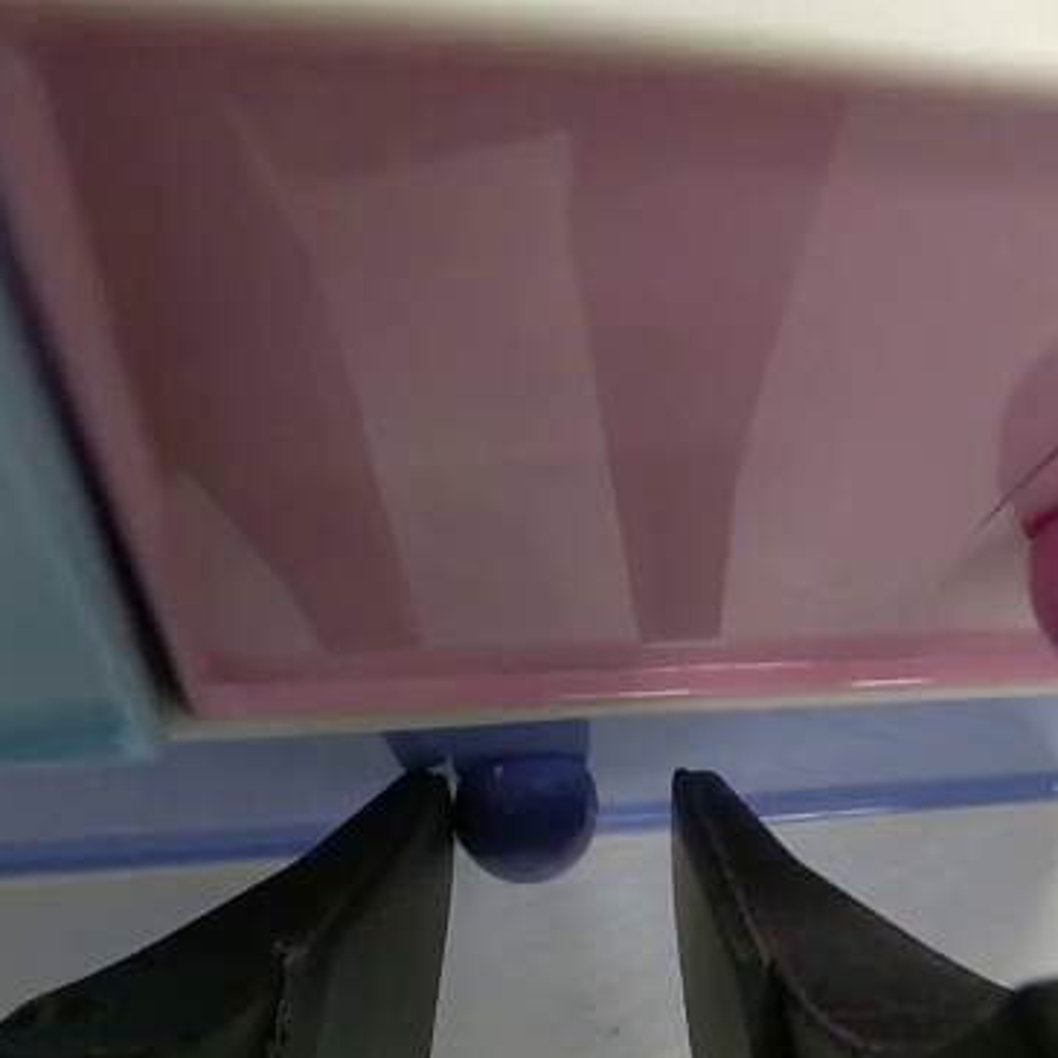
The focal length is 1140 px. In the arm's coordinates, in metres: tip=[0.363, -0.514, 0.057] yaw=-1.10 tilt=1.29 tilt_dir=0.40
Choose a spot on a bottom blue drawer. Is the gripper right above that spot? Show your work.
Bottom blue drawer: pixel (15, 826)
Where the gripper would land: (558, 791)
Gap right in the image ≈ -0.069 m
Gap up in the image ≈ -0.004 m
Image right, in the arm's axes = (cos(yaw), sin(yaw)) = (cos(-1.10), sin(-1.10)) = (0.454, -0.891)
Image up, in the arm's axes = (-sin(yaw), cos(yaw)) = (0.891, 0.454)
Move = gap right × image right + gap up × image up = -0.069 × (0.454, -0.891) + (-0.004) × (0.891, 0.454) = (-0.035, 0.060) m
New position = tip + move = (0.363, -0.514) + (-0.035, 0.060) = (0.328, -0.454) m
Length of the move = √((-0.035)² + 0.060²) = 0.069 m
Lined up (within 0.02 m)? 0.069 ≥ 0.02, so no
